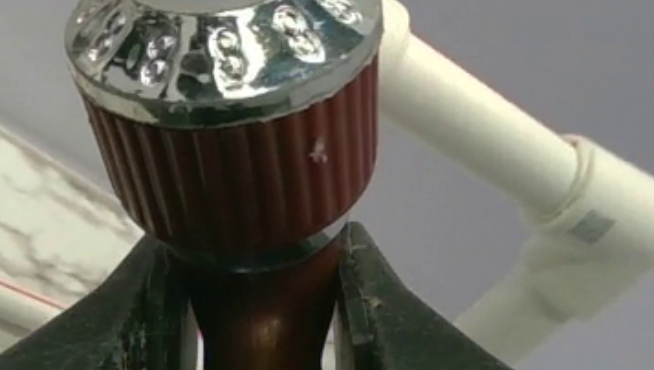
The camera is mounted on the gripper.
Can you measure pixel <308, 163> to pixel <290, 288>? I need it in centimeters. 2.4 cm
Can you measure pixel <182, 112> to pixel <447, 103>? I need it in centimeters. 14.0 cm
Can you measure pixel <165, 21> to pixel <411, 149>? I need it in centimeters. 59.0 cm
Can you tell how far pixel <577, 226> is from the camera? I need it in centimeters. Approximately 24.0 cm.
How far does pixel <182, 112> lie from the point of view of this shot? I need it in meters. That's 0.085 m.
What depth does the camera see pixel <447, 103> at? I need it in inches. I'd estimate 8.5 in.
